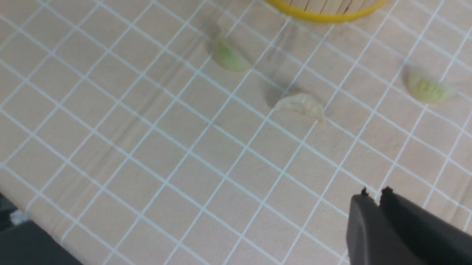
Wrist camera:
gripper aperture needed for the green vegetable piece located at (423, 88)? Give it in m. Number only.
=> 0.031
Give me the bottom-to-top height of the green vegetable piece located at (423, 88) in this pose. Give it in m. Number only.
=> 0.018
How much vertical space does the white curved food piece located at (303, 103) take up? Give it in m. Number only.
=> 0.031
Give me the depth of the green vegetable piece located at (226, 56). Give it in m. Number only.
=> 0.397
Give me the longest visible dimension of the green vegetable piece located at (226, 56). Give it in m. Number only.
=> 0.047
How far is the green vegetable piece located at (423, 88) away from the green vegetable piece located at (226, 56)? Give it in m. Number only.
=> 0.229
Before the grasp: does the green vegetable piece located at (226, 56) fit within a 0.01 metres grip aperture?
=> No
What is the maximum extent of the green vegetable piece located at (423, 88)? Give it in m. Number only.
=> 0.053
